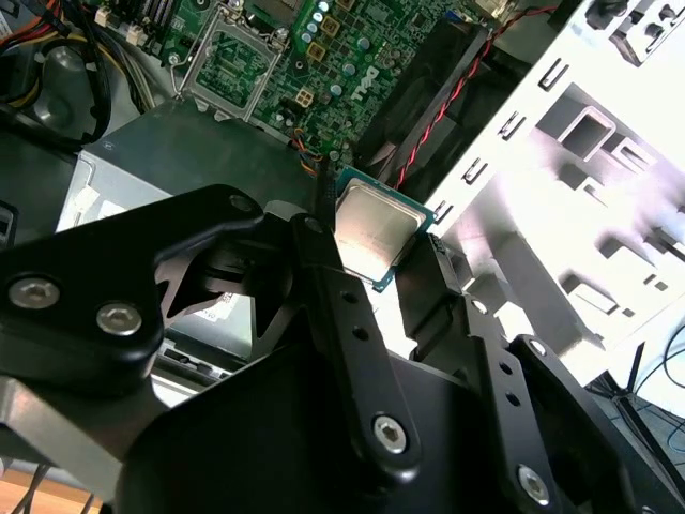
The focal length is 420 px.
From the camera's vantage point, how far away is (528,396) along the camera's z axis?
3.50 inches

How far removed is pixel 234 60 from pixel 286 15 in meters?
0.048

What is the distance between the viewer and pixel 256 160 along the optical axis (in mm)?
283

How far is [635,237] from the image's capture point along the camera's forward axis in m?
0.379

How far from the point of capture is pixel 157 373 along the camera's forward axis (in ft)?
0.774

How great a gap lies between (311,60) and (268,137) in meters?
0.067

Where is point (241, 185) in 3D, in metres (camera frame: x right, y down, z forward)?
(-0.057, -0.040, 0.243)

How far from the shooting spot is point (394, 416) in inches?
2.62

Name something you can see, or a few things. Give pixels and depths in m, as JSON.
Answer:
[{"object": "cpu", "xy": [374, 230], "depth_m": 0.150}, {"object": "socket", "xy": [230, 58], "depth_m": 0.296}]

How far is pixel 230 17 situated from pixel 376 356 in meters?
0.279

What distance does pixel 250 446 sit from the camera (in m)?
0.060

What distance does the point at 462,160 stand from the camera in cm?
17.1

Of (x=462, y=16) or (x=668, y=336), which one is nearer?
(x=462, y=16)

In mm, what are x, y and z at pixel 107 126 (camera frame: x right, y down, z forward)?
(-183, -100, 328)

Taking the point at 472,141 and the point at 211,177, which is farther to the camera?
the point at 211,177

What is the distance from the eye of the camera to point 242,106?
0.313 m

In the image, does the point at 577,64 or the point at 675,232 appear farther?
the point at 675,232

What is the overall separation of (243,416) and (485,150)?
0.144 metres
